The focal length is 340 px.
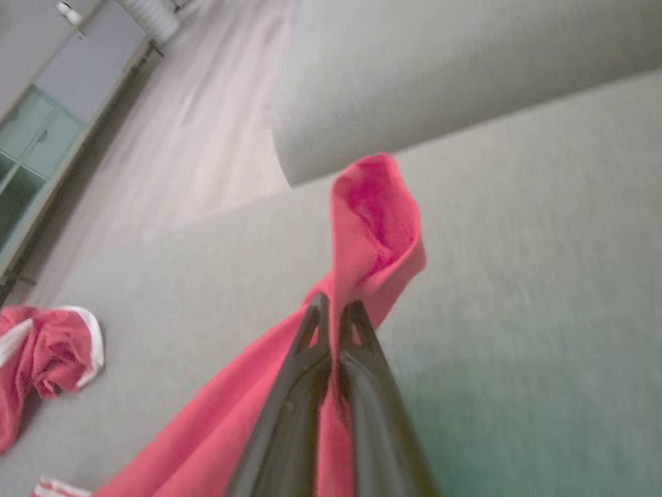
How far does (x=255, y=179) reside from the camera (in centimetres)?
111.0

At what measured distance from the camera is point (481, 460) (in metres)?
0.135

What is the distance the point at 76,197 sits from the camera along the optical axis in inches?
80.13

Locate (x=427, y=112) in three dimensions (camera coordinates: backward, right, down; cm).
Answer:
(-40.1, 11.1, -15.6)

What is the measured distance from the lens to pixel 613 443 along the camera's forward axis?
118 mm

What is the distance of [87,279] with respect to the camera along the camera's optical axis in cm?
46.2

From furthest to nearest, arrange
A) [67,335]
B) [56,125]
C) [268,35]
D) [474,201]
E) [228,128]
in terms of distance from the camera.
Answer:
[56,125]
[268,35]
[228,128]
[67,335]
[474,201]

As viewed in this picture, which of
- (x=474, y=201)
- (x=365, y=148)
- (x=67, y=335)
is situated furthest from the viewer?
(x=365, y=148)

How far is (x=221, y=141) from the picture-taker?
4.539ft

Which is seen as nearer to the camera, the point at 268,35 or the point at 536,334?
the point at 536,334

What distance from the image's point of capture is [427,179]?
24.5 centimetres

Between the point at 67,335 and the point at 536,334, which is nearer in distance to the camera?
the point at 536,334

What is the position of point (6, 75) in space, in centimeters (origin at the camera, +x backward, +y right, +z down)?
(-202.0, -194.7, -104.1)

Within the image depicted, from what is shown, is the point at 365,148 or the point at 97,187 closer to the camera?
the point at 365,148

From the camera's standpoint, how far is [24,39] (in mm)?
2144

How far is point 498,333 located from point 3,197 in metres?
2.315

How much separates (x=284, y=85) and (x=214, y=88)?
1.427 m

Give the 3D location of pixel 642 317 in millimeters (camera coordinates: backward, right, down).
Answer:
(-136, 130, 29)

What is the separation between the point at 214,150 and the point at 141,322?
1.175 meters

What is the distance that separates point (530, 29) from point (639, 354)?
1.099ft

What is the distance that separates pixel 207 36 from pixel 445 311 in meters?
2.719

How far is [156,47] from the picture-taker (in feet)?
8.920

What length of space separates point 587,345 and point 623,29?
33.8 centimetres
